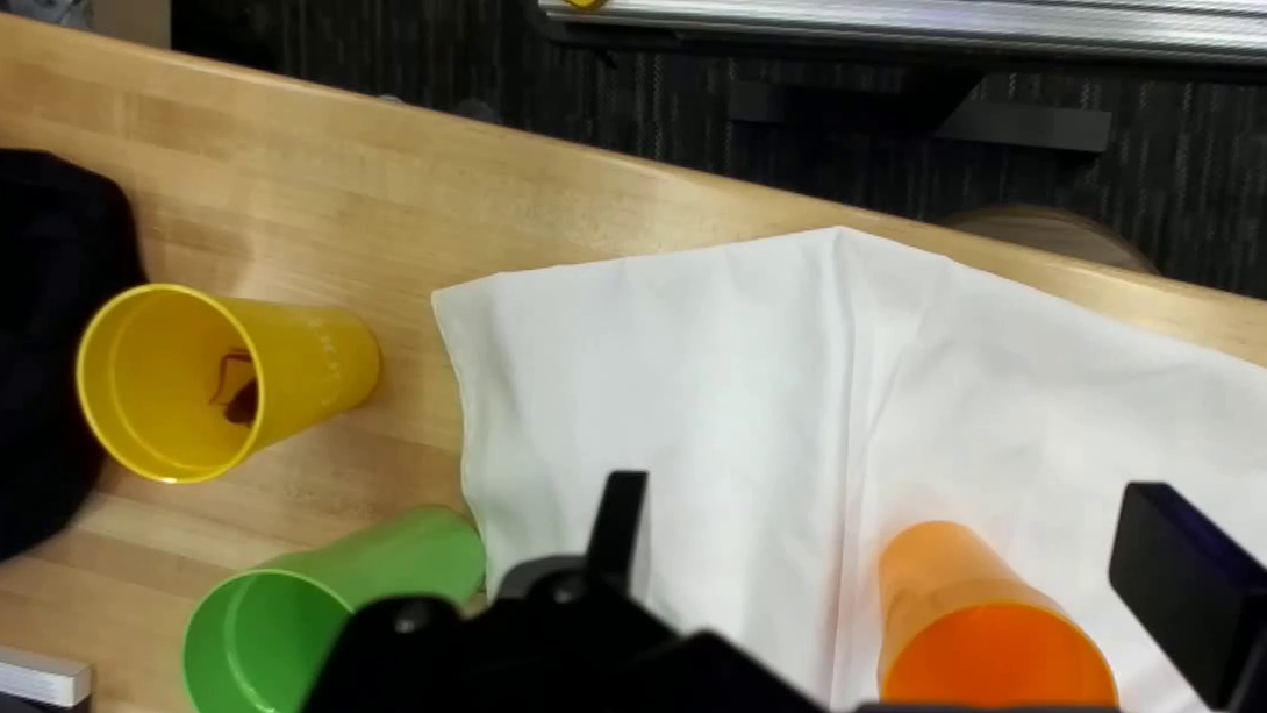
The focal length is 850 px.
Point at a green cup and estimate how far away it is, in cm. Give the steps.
Pixel: (267, 620)
Edges: (198, 711), (444, 508)
Size in pixels = sqrt((444 - 198)^2 + (711 - 508)^2) = 319 px
Real size: about 15.8 cm
Depth = focal length * real size / size in pixels = 850 * 15.8 / 319 = 42.1 cm
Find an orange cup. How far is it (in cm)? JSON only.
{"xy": [986, 647], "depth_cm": 31.6}
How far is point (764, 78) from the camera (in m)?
1.45
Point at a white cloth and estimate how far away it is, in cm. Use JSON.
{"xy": [851, 391], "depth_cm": 45.1}
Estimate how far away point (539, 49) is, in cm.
150.3
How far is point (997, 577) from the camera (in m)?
0.36
